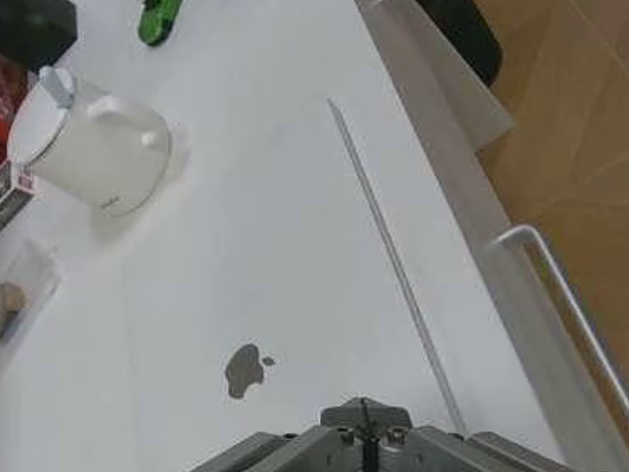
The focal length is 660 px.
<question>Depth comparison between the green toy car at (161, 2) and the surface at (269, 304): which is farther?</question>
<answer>The green toy car at (161, 2).</answer>
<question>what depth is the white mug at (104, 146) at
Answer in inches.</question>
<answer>20.0 inches.</answer>
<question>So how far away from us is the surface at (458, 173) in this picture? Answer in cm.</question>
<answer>43.6 centimeters.</answer>
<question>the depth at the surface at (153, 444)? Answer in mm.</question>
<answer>427 millimeters.</answer>
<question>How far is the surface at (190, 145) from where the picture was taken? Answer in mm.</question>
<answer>541 millimeters.</answer>
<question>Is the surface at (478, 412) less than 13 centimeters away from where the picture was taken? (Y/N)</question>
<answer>N.</answer>
